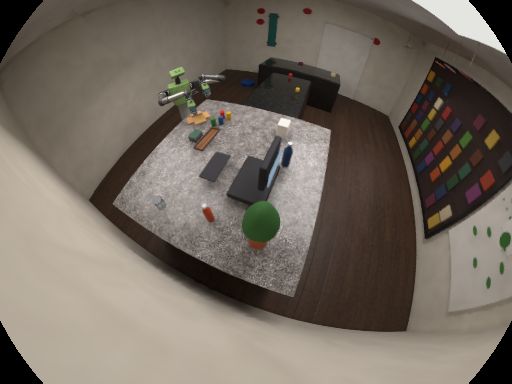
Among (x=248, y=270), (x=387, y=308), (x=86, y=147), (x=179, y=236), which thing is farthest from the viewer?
(x=86, y=147)

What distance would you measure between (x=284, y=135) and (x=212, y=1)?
5229 mm

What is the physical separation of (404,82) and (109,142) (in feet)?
25.438

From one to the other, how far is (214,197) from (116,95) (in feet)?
10.112

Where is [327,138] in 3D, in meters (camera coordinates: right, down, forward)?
(0.742, -0.555, 1.628)

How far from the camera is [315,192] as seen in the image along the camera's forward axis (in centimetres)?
127.4

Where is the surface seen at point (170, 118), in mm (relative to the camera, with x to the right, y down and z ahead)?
(-1999, -1718, 3442)

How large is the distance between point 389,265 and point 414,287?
2.494 ft

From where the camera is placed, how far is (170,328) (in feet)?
1.050

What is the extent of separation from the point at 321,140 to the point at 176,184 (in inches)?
55.50

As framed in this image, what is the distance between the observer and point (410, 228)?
2.191 metres

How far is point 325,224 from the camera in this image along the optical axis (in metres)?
2.241

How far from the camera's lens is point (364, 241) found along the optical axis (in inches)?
82.78

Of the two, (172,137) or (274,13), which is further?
(274,13)

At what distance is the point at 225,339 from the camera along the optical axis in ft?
1.369

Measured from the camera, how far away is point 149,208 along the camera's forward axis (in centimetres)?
114.5

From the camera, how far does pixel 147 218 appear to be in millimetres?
1102

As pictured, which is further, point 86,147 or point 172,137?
point 86,147

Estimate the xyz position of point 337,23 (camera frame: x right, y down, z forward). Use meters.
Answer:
(2.229, -4.609, 2.705)

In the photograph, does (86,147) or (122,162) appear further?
(122,162)

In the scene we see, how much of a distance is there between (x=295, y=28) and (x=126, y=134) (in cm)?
525.4

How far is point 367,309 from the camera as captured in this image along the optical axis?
1582 mm

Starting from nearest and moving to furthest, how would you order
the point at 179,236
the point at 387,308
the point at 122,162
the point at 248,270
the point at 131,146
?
the point at 248,270 → the point at 179,236 → the point at 387,308 → the point at 122,162 → the point at 131,146
